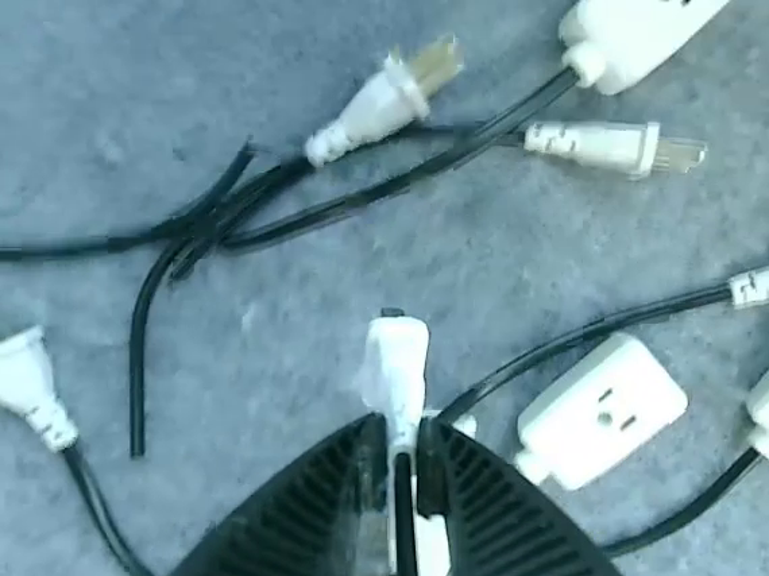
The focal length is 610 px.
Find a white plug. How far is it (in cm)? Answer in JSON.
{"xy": [394, 363], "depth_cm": 13.5}
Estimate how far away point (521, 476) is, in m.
0.107
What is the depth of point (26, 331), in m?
0.195
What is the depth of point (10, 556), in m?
0.209
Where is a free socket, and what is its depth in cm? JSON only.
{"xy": [602, 408], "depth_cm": 19.6}
